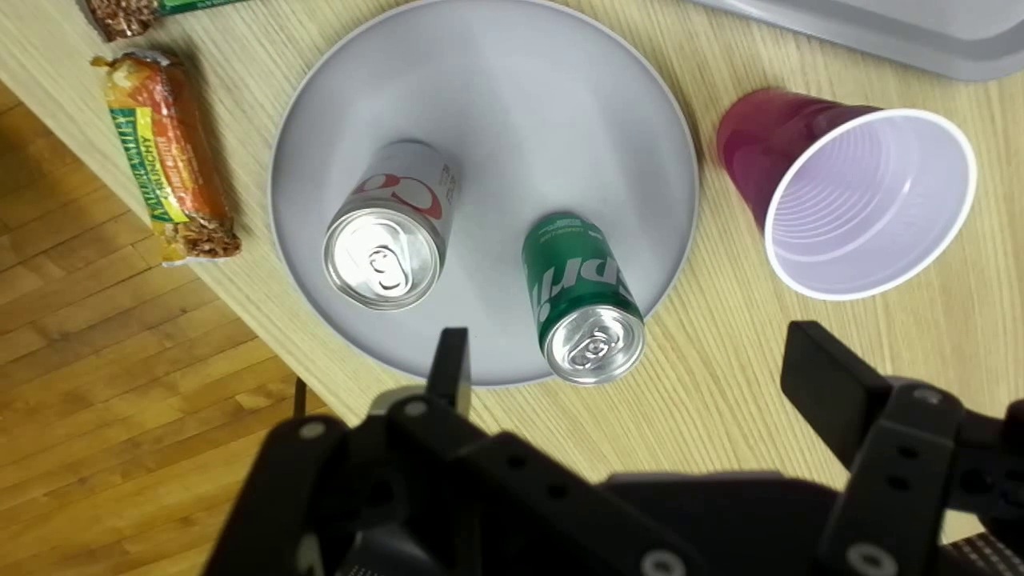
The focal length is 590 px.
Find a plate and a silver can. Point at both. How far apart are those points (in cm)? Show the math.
Plate: pixel (496, 78), depth ≈ 33.2 cm
Silver can: pixel (389, 230), depth ≈ 26.5 cm
Gap in the image plane ≈ 10.4 cm
Depth gap = 33.2 − 26.5 = 6.7 cm
Distance = √(gap in the image plane² + depth gap²) = √(10.4² + 6.7²) = 12.4 cm
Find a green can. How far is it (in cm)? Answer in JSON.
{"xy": [588, 318], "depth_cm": 29.0}
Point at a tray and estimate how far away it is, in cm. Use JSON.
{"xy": [950, 37], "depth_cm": 33.2}
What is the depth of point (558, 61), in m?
0.327
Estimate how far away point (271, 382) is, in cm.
140.6
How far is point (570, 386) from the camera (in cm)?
45.5
